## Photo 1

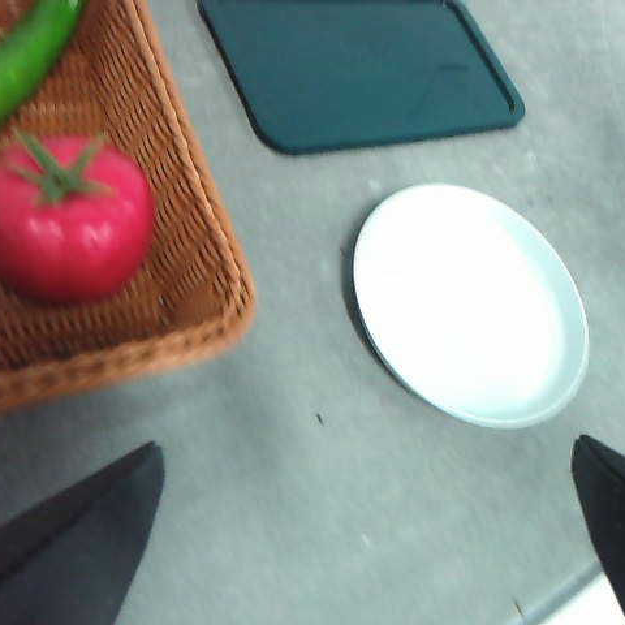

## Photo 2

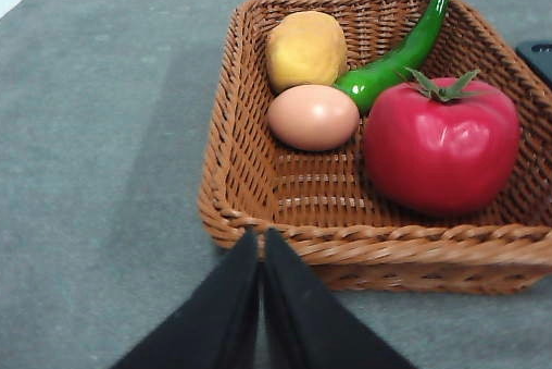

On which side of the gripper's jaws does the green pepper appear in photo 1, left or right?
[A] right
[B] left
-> B
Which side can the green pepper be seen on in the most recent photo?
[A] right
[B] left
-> A
